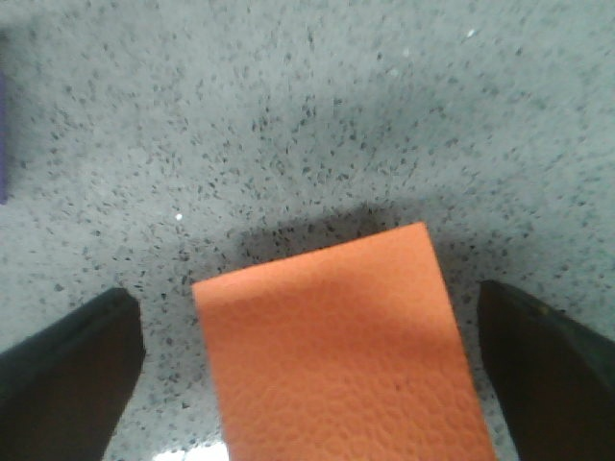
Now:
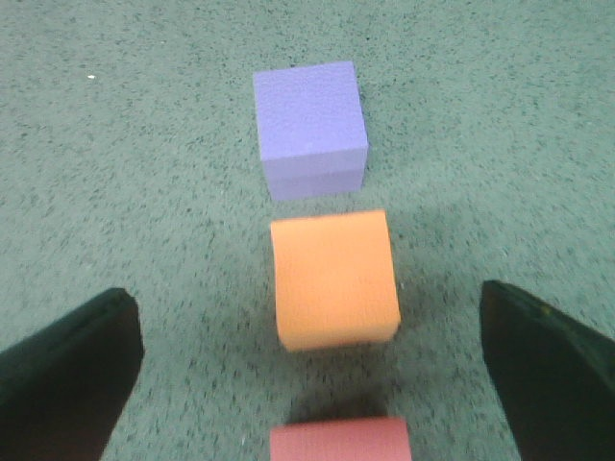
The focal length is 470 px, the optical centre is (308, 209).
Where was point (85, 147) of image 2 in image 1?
out of view
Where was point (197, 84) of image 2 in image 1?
out of view
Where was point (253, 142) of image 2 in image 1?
out of view
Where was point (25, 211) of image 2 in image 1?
out of view
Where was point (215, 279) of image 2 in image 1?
out of view
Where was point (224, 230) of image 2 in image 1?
out of view
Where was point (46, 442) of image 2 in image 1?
on the gripper
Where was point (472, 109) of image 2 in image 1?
[206, 52]
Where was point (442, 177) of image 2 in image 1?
[141, 178]
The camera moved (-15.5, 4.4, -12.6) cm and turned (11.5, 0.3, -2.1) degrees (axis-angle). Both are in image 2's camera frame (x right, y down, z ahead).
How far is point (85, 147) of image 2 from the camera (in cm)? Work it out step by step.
Match in image 1: out of view, so can't triangulate
Depth by eye ~ 33.0 cm
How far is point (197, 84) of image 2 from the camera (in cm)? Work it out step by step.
Match in image 1: out of view, so can't triangulate
Depth by eye ~ 34.7 cm
